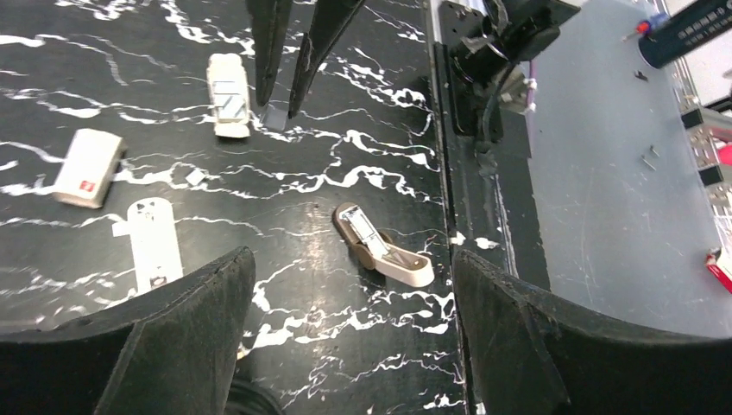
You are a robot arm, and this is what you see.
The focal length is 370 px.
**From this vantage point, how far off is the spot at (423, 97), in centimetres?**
44.0 cm.

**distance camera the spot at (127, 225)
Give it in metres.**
0.288 m.

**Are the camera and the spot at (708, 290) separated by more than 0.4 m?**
Yes.

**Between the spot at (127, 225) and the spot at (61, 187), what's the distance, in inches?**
1.9 in.

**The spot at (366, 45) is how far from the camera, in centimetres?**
43.2 cm.

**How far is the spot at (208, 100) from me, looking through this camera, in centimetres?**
34.2 cm.

